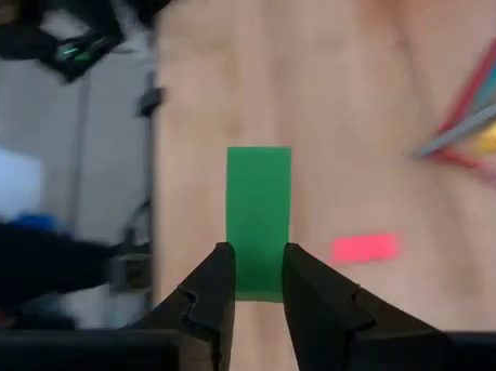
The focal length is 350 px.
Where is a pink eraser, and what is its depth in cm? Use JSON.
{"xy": [364, 248], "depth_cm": 28.5}
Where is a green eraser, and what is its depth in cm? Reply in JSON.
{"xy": [258, 179], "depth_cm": 10.7}
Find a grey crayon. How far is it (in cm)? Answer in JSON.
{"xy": [474, 122], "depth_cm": 24.9}
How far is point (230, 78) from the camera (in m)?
0.433
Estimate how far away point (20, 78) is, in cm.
336.6
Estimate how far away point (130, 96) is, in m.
1.982
